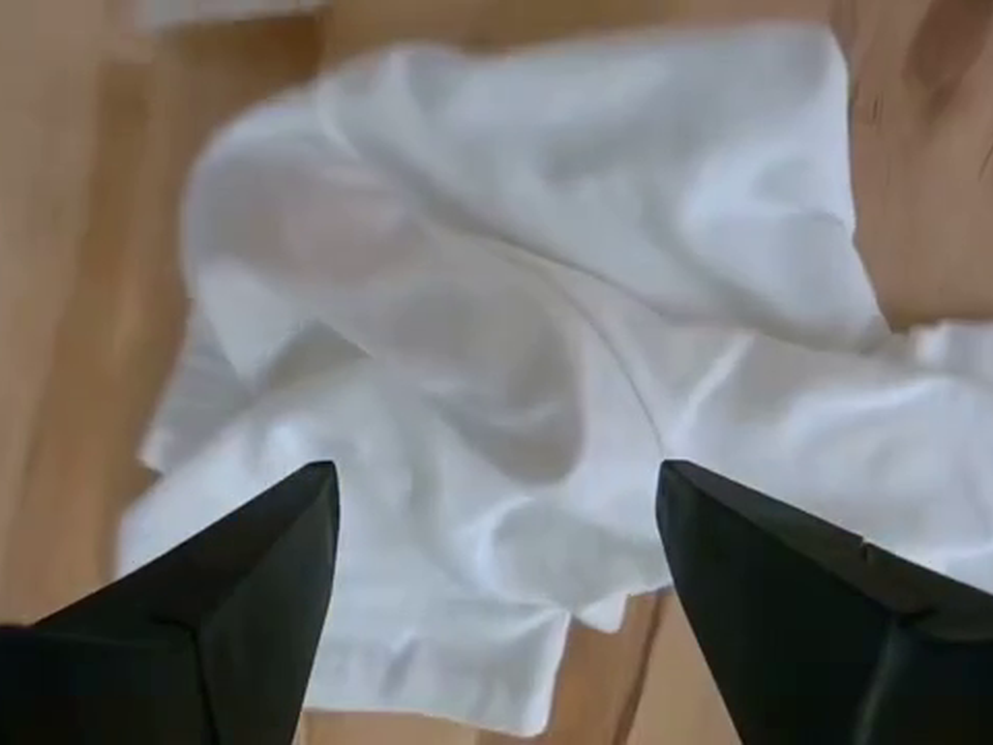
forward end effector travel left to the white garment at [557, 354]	8 centimeters
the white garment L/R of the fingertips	right
